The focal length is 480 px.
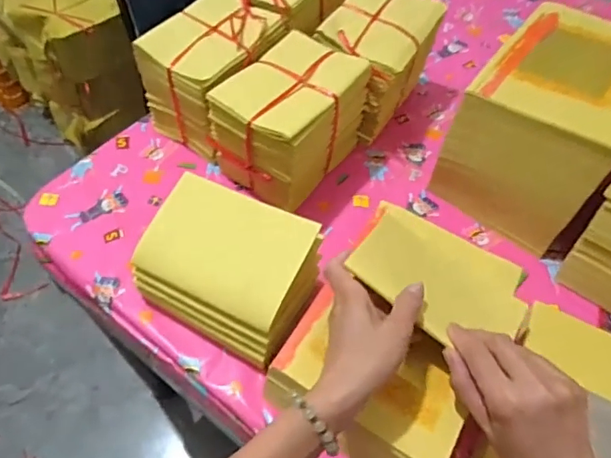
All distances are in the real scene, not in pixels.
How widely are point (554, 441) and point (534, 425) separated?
0.016 metres

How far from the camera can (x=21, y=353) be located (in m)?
1.218

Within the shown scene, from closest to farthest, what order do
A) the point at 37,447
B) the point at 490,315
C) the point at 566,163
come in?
1. the point at 490,315
2. the point at 566,163
3. the point at 37,447

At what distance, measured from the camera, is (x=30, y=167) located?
5.152 ft

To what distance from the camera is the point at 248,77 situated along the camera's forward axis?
0.547m

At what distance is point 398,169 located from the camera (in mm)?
671

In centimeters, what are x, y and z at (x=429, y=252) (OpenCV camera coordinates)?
(12.1, 2.2, 47.8)

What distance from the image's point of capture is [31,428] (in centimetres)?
111.1

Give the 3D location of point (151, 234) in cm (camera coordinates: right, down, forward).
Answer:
(-15.6, 0.5, 47.8)

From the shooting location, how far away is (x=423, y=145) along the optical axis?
692mm

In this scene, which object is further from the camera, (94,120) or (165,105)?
(94,120)

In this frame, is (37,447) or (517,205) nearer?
(517,205)

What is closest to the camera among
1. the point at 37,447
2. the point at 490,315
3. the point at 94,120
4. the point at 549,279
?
the point at 490,315

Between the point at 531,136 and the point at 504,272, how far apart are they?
0.482 ft

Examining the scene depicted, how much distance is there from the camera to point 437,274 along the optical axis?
45.7cm

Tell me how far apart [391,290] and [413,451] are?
13.0 centimetres

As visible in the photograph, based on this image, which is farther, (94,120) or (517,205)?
(94,120)

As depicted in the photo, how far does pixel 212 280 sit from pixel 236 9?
1.173 ft

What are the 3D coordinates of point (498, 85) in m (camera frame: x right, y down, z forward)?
(0.204, -0.153, 0.526)

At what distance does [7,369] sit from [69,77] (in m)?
0.809

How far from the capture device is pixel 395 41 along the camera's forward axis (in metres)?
0.624

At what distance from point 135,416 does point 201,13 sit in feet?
3.200

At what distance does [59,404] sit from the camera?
115.4 cm
